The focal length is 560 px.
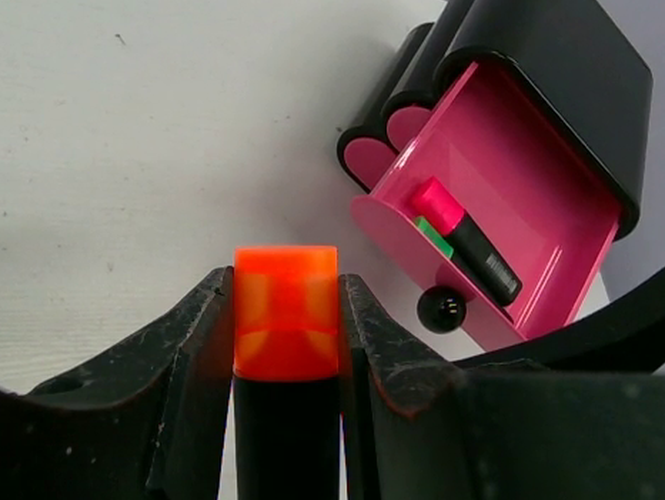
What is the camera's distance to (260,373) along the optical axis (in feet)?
0.44

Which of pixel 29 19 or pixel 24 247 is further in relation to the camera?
pixel 29 19

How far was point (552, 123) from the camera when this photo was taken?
38.9cm

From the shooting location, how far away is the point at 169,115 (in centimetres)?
41.3

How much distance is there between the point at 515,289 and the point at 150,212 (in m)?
0.26

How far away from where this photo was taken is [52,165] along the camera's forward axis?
350 mm

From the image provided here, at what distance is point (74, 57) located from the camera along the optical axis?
38.1 centimetres

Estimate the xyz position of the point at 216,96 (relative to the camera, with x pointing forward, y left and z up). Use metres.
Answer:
(0.444, 0.094, 0.124)

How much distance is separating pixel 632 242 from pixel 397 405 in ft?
2.60

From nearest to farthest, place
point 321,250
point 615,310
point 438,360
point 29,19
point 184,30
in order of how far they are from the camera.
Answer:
point 438,360 → point 321,250 → point 615,310 → point 29,19 → point 184,30

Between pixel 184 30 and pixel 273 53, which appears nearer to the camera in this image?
pixel 184 30

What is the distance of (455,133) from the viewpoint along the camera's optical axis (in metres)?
0.40

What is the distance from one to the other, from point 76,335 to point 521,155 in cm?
33.4

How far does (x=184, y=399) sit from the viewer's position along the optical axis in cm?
8.7

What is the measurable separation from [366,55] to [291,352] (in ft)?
1.63

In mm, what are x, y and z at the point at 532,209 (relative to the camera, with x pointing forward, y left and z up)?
(433, -153, 31)

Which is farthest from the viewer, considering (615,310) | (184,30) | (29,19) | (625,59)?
(625,59)

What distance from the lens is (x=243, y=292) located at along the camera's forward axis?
5.37 inches

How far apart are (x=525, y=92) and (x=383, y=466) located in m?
0.36

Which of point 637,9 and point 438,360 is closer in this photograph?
point 438,360

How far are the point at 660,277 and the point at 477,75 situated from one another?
24.8 centimetres

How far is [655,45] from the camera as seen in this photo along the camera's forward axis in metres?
0.72

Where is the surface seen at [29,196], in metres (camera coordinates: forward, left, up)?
(0.337, 0.188, 0.033)
